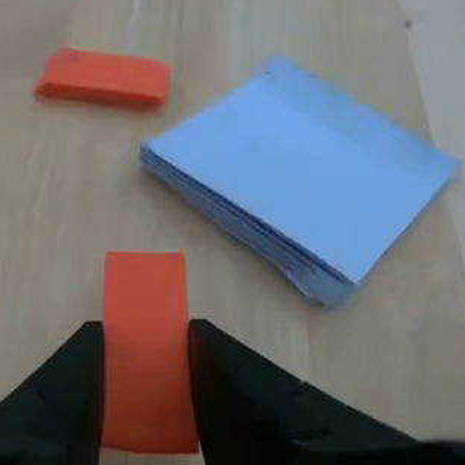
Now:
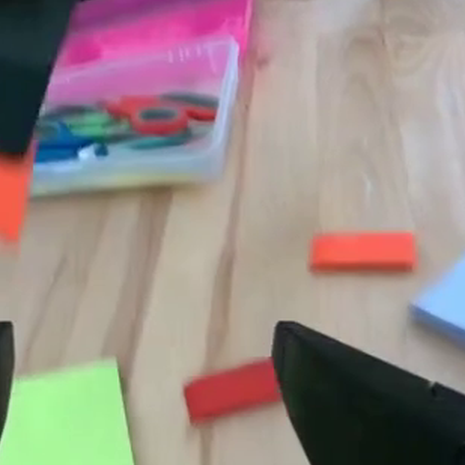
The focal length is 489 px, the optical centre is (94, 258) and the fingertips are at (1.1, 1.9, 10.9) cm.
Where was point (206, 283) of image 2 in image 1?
out of view
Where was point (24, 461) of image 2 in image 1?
out of view
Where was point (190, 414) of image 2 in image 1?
out of view
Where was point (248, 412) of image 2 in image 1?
out of view
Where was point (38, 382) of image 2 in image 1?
out of view
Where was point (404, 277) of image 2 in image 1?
[146, 117]
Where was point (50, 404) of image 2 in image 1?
out of view
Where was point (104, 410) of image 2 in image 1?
out of view
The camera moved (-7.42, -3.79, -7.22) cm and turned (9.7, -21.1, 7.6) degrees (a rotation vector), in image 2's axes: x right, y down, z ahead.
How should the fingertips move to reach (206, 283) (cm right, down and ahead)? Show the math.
Match in image 1: out of view, so can't triangulate
Depth: about 28.4 cm
Right of the camera = (x - centre x) * depth / focal length = (206 - 94) * 28.4 / 489 = 6.5 cm
Down from the camera = (y - centre y) * depth / focal length = (283 - 258) * 28.4 / 489 = 1.5 cm
Offset = (right, down, depth) - fingertips = (6.5, 1.5, 28.4) - (1.1, 1.9, 10.9) = (5.4, -0.4, 17.5) cm
Between the fingers? no
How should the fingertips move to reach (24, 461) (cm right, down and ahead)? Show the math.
Match in image 1: out of view, so can't triangulate
Depth: about 24.1 cm
Right of the camera = (x - centre x) * depth / focal length = (24 - 94) * 24.1 / 489 = -3.4 cm
Down from the camera = (y - centre y) * depth / focal length = (461 - 258) * 24.1 / 489 = 10.0 cm
Offset = (right, down, depth) - fingertips = (-3.4, 10.0, 24.1) - (1.1, 1.9, 10.9) = (-4.5, 8.1, 13.2) cm
Between the fingers? no
